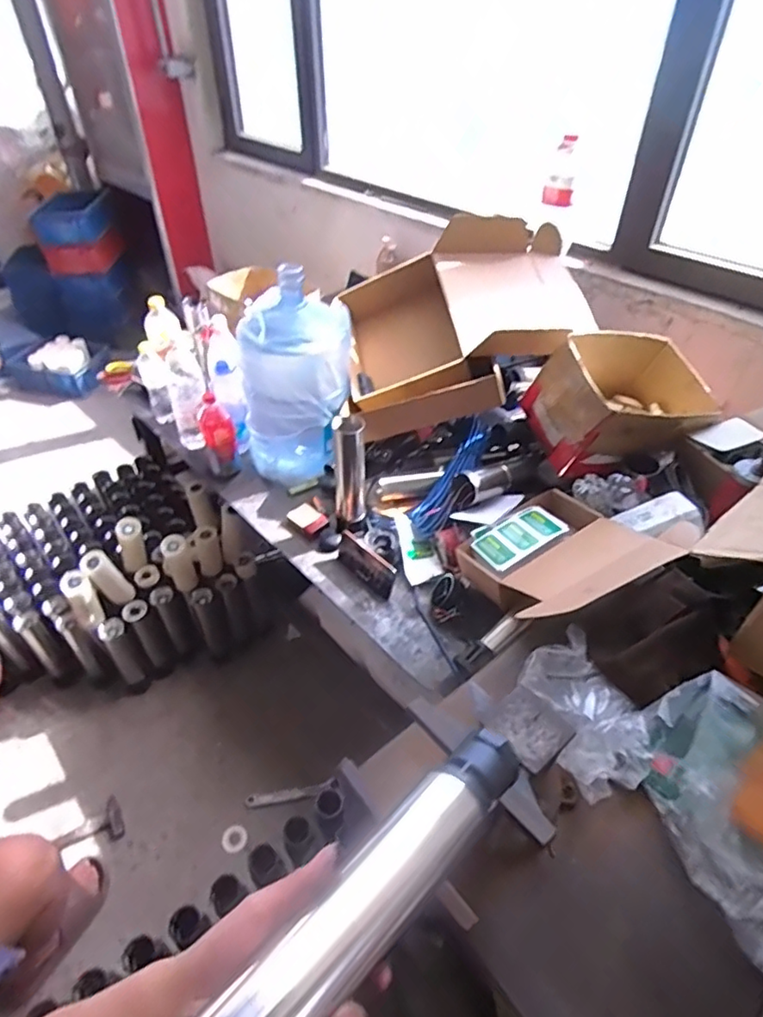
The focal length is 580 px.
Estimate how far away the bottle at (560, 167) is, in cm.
157.0
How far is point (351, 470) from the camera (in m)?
1.218
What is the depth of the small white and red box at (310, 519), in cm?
135.9
